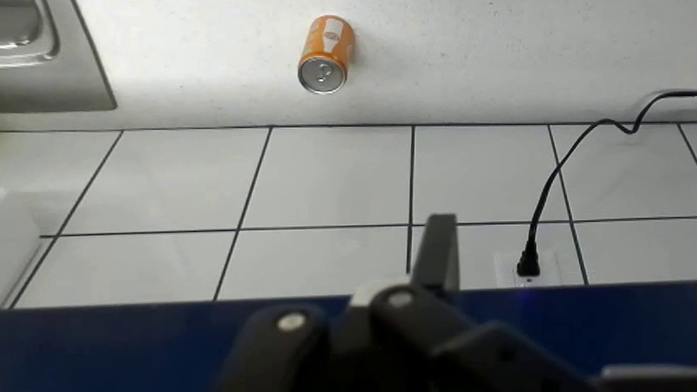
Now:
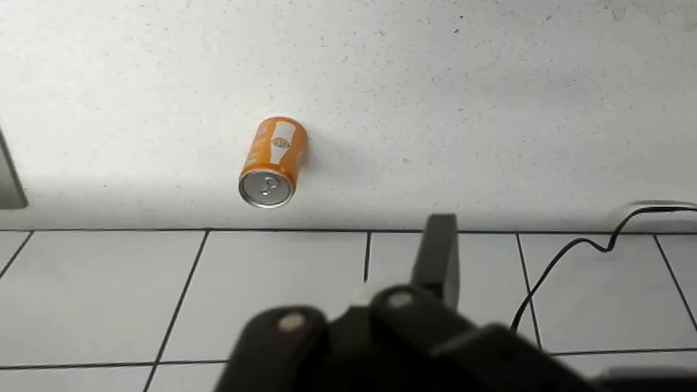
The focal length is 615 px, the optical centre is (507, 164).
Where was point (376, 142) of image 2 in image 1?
[415, 38]
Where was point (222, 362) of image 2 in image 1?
[293, 228]
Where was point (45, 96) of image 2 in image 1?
[126, 3]
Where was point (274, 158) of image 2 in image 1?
[327, 48]
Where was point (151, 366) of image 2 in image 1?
[234, 231]
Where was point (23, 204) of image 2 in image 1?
[113, 105]
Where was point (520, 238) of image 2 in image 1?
[551, 128]
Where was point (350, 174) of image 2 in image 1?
[393, 70]
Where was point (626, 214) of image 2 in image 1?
[648, 101]
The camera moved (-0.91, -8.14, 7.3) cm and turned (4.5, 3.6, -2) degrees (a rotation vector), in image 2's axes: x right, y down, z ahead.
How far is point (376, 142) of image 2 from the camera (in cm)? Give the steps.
In image 1: (415, 38)
Lens distortion: small
Corrected for the turn = (415, 38) rotated by (-4.5, -3.6, 2) degrees = (380, 83)
Parallax in y = 83 − 142 = -59 px
Pixels from centre = 83 − 164 = -81 px
Depth = (focal length × move down − pixels from centre × move ahead) / parallax = (615 × (-8.14) − (-81) × 7.3) / (-59) = (-5006.1 − (-591.3)) / (-59) = -4414.8 / (-59) = 74.8 cm
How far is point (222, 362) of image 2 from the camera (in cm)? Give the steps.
In image 1: (293, 228)
Lens distortion: small
Corrected for the turn = (293, 228) rotated by (-4.5, -3.6, 2) degrees = (243, 271)
Parallax in y = 271 − 362 = -91 px
Pixels from centre = 271 − 164 = 107 px
Depth = (focal length × move down − pixels from centre × move ahead) / parallax = (615 × (-8.14) − 107 × 7.3) / (-91) = (-5006.1 − 781.1) / (-91) = -5787.2 / (-91) = 63.6 cm
